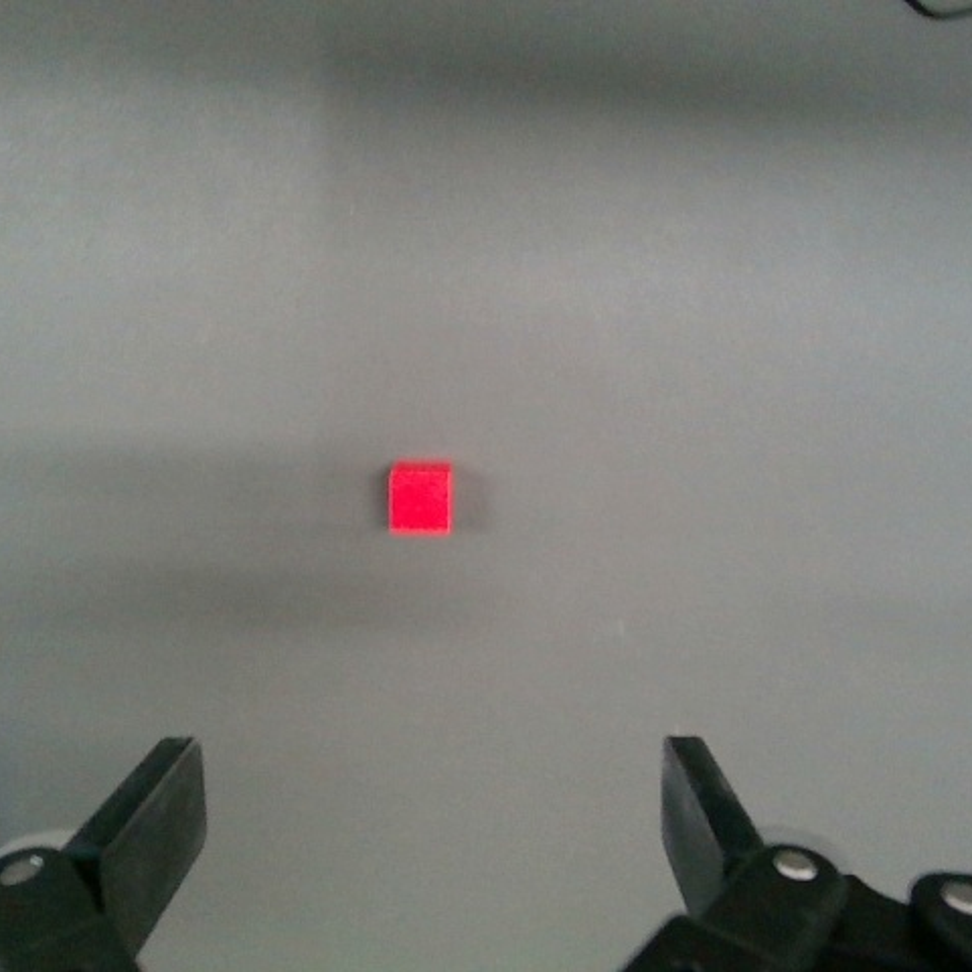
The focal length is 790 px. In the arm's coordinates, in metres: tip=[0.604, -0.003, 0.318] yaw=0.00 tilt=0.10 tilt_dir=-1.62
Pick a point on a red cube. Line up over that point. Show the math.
Red cube: at (420, 480)
Spot straight below the gripper: (448, 477)
Gap right in the picture ≈ -0.017 m
Gap up in the picture ≈ -0.002 m
Picture right, in the arm's axes = (cos(yaw), sin(yaw)) = (cos(0.00), sin(0.00)) = (1.000, 0.000)
Picture up, in the arm's axes = (-sin(yaw), cos(yaw)) = (0.000, 1.000)
Move = gap right * picture right + gap up * picture up = -0.017 * (1.000, 0.000) + (-0.002) * (0.000, 1.000) = (-0.017, -0.002) m
Target = tip + move = (0.604, -0.003) + (-0.017, -0.002) = (0.587, -0.005) m
Length of the move = sqrt((-0.017)^2 + (-0.002)^2) = 0.017 m
Lined up before moving (within 0.02 m)? 0.017 < 0.02, so yes
